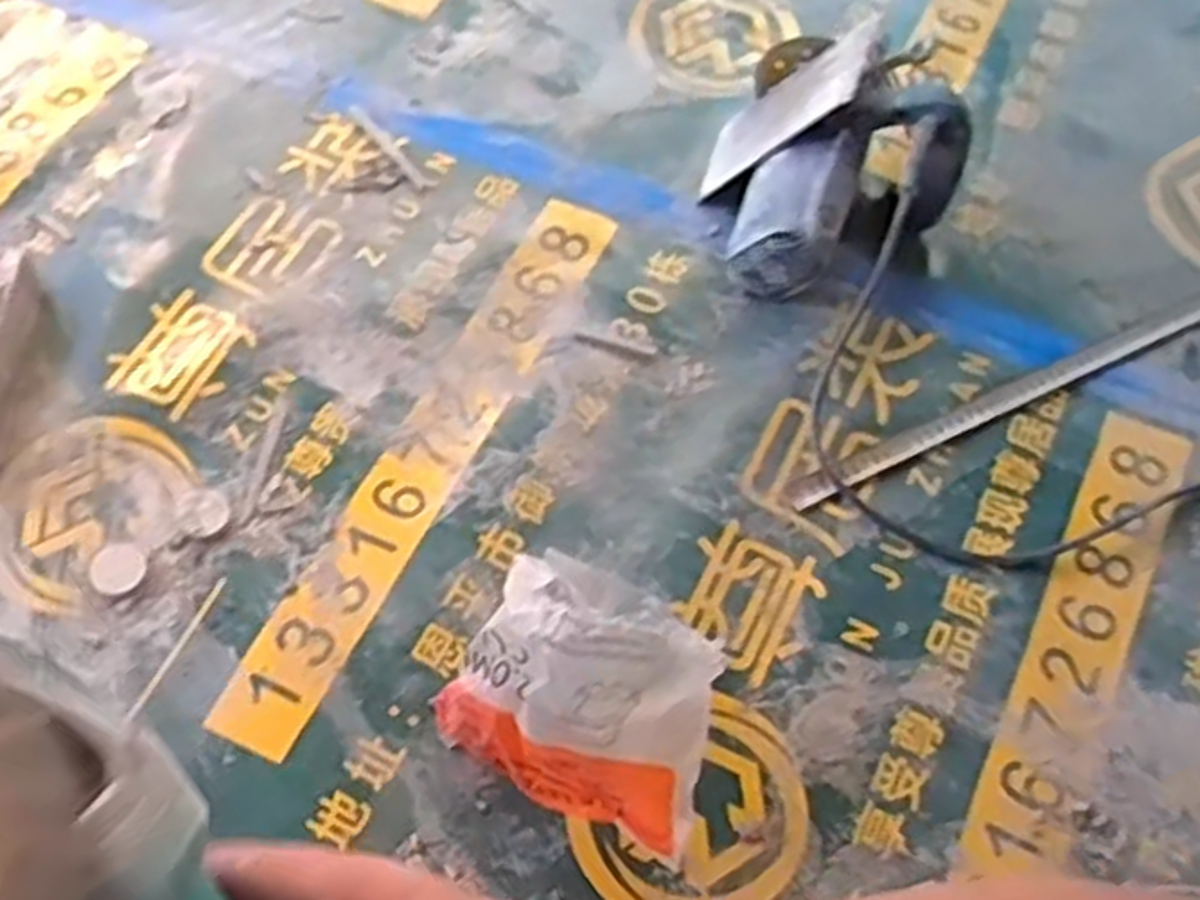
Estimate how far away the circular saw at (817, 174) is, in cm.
93.5
